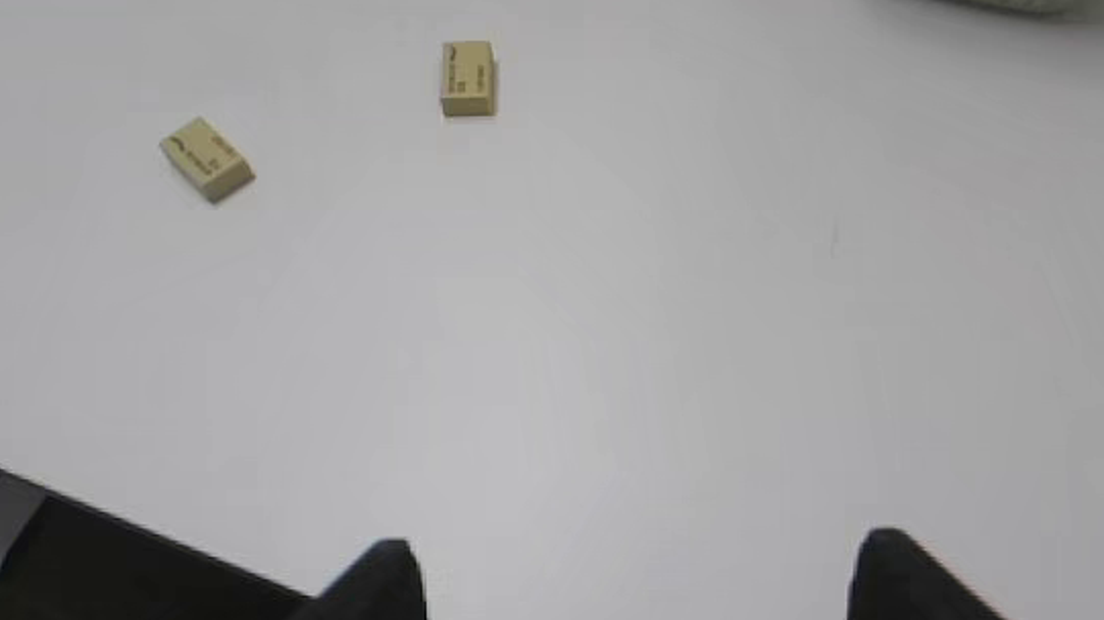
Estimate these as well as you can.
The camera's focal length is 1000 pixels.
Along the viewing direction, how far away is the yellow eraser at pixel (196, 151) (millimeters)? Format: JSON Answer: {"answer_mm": 407}
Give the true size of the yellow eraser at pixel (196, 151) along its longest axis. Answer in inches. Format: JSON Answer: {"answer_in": 1.3}
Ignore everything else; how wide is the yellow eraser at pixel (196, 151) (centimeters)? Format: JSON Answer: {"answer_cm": 2.2}
